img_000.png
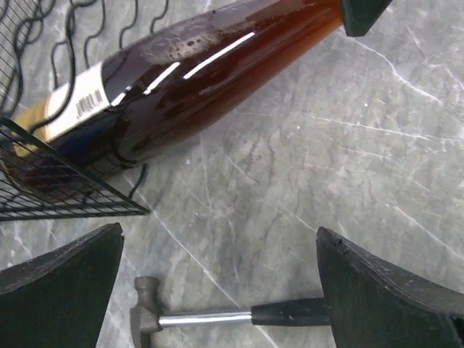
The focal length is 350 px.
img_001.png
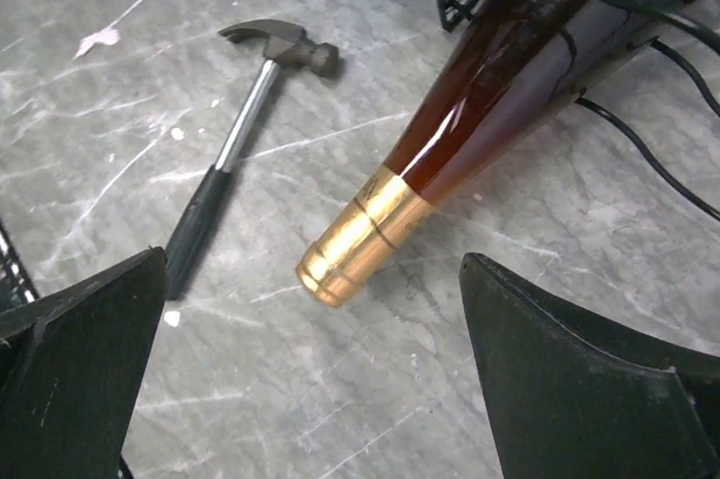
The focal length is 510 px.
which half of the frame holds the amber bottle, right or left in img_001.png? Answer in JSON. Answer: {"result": "right"}
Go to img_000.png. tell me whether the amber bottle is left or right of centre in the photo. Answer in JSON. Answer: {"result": "left"}
